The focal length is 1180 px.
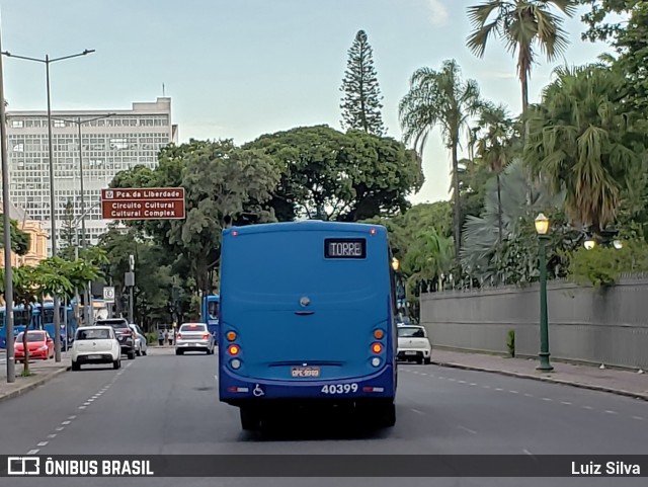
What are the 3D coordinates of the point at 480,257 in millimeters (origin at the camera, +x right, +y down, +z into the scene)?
(7146, 648, 54000)

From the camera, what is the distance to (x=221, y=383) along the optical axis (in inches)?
660

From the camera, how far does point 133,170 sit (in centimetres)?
7825

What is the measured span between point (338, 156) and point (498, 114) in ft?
77.0

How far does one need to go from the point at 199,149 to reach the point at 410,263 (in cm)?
1404

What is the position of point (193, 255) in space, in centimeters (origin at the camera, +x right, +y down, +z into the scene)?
(-778, 73, 7069)

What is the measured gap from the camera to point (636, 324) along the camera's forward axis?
31.4m

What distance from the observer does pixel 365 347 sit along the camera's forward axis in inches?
658

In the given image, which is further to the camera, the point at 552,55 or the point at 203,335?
the point at 203,335

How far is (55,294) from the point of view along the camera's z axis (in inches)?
1513

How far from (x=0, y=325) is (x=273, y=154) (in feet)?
66.5

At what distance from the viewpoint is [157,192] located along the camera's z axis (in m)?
48.8

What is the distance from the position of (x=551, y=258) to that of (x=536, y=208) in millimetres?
4498

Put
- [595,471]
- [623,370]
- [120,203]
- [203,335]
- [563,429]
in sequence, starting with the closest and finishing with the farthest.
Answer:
[595,471]
[563,429]
[623,370]
[120,203]
[203,335]

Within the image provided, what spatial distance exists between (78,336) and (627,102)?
2146cm

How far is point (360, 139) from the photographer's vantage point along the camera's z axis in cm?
7525

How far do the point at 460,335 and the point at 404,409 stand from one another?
31341 mm

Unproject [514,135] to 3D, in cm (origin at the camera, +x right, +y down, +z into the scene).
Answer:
(843, -479, 5222)

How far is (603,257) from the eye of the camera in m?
33.4

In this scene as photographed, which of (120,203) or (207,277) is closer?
(120,203)

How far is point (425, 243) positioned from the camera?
68.6 metres

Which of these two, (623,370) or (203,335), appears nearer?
(623,370)

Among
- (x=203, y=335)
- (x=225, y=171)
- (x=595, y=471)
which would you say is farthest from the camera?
(x=225, y=171)
